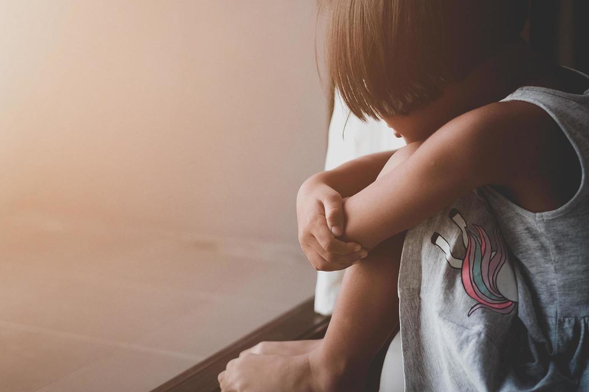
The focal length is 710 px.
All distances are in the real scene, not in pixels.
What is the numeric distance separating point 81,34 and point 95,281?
985 millimetres

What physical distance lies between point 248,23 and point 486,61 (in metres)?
1.29

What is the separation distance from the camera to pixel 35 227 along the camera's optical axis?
7.51 ft

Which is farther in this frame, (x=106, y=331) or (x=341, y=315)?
(x=106, y=331)

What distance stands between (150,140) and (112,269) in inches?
20.5

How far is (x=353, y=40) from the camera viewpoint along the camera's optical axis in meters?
0.81

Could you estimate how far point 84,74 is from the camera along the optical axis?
2.35 meters

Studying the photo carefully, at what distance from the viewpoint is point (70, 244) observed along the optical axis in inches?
81.8

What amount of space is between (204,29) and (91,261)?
741 millimetres

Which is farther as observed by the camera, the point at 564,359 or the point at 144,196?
the point at 144,196

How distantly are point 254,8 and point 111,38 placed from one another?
560 mm

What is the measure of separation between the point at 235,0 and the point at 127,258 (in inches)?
30.7

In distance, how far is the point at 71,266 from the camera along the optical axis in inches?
72.6

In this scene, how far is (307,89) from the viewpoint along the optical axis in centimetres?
196

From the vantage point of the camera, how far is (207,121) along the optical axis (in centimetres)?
210

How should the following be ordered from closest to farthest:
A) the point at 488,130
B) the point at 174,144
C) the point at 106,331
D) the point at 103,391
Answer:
1. the point at 488,130
2. the point at 103,391
3. the point at 106,331
4. the point at 174,144

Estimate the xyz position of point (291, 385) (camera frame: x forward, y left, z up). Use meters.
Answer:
(0.92, 0.00, -0.24)

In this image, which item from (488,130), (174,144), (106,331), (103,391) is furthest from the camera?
(174,144)

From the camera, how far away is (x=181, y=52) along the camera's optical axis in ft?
7.00

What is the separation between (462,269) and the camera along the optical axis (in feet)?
2.49

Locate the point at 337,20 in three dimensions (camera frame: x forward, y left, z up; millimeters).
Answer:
(830, -51, 207)

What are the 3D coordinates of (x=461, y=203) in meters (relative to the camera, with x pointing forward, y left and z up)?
(0.78, -0.18, -0.01)

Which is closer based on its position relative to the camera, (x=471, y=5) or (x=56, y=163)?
(x=471, y=5)
